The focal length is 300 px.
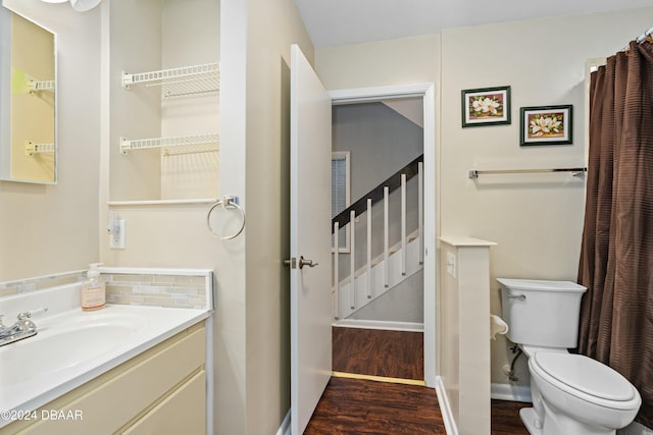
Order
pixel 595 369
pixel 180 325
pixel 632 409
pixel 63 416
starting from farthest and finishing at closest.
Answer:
pixel 595 369 > pixel 632 409 > pixel 180 325 > pixel 63 416

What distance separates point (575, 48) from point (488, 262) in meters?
1.57

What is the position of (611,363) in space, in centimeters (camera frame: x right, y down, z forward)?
(142, 73, 151)

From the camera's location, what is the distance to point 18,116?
1.04m

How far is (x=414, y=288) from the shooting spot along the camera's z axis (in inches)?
130

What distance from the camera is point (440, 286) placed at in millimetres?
2074

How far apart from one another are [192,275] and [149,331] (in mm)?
280

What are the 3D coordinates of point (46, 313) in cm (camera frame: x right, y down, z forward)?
(-100, 34, 108)

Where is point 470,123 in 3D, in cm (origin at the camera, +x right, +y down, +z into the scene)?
(97, -63, 204)

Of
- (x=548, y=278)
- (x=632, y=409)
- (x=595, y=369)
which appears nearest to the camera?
(x=632, y=409)

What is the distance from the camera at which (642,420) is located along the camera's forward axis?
1412mm

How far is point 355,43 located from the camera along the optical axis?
2.22m

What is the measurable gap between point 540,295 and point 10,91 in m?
2.60

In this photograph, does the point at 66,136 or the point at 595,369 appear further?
the point at 595,369

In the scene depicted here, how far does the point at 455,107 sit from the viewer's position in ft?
6.79

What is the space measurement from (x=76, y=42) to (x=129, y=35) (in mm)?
271

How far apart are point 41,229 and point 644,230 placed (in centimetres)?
261

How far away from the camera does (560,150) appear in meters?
1.94

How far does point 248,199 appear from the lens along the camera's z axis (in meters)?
1.22

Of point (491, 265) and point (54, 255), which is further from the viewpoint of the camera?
point (491, 265)

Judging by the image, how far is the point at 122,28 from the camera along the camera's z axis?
143cm

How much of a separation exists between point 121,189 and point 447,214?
6.24 feet
